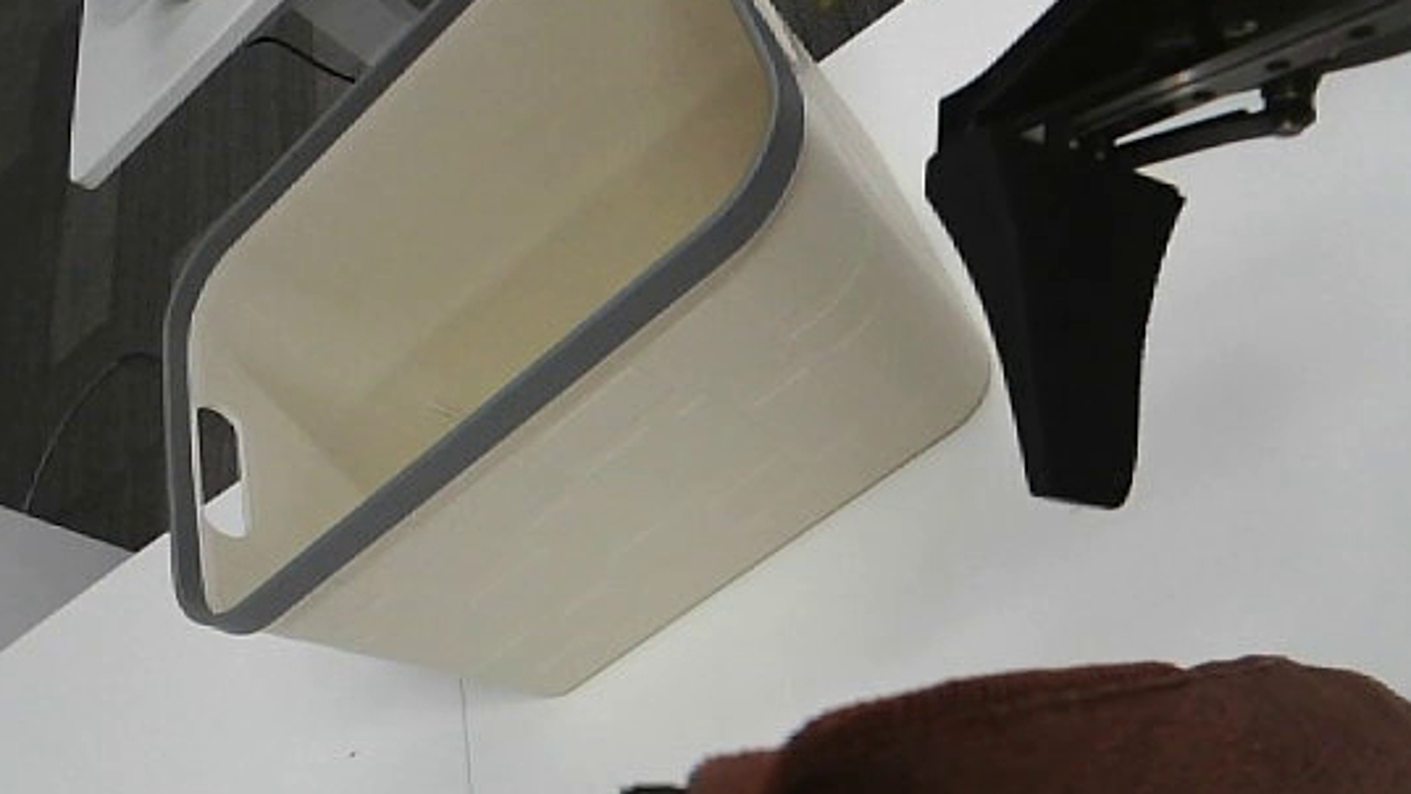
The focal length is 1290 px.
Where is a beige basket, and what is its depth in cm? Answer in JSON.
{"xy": [582, 219], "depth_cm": 75.0}
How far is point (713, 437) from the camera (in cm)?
55.9
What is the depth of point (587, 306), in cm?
77.4
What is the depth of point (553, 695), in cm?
71.5
